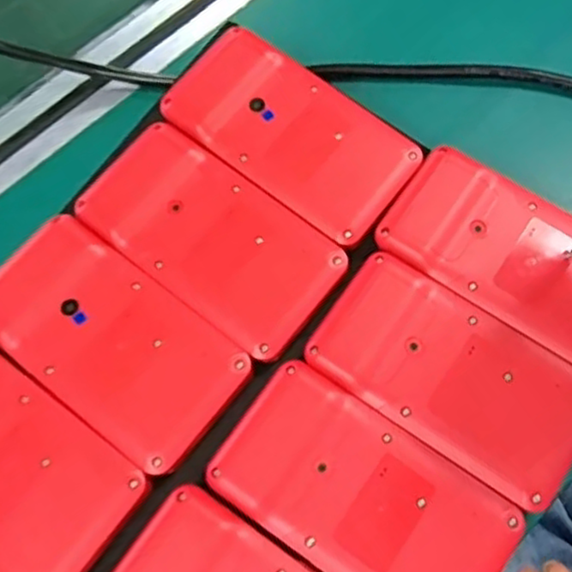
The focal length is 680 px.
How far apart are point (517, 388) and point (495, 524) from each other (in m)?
0.055

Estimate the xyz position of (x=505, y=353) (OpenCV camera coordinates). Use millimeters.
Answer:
(95, 29, 283)

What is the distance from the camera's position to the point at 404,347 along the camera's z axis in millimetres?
291

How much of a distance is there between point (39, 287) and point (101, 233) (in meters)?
0.035

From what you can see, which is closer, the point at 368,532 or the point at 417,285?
the point at 368,532

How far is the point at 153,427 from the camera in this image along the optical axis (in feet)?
0.993

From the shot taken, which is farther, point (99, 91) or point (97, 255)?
point (99, 91)

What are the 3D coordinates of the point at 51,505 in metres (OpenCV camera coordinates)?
(-0.091, 0.087, 0.299)

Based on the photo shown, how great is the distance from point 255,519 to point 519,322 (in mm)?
136

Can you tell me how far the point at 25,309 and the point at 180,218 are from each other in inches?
3.01

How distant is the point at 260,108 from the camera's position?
0.335 meters

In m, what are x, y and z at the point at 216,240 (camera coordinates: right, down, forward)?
(-0.030, -0.021, 0.322)

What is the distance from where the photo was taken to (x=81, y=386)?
31.3 cm

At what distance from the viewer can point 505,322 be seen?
0.288 metres

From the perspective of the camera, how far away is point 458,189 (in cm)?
30.7

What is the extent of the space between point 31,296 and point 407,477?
18.3 cm

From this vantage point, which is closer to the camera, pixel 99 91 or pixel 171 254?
pixel 171 254

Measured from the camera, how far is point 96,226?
13.13 inches

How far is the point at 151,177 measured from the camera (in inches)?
13.23

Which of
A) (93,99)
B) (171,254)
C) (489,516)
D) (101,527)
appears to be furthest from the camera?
(93,99)

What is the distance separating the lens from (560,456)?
26.8 centimetres

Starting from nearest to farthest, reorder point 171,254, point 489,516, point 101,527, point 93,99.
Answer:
point 489,516 < point 101,527 < point 171,254 < point 93,99

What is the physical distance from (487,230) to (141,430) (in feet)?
0.568
